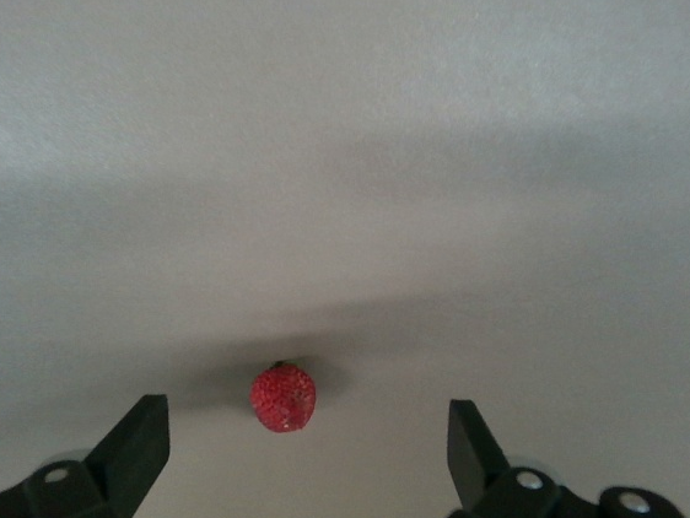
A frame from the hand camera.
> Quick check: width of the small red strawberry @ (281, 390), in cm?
2.9 centimeters.
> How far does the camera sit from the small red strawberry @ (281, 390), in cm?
21.1 centimeters.
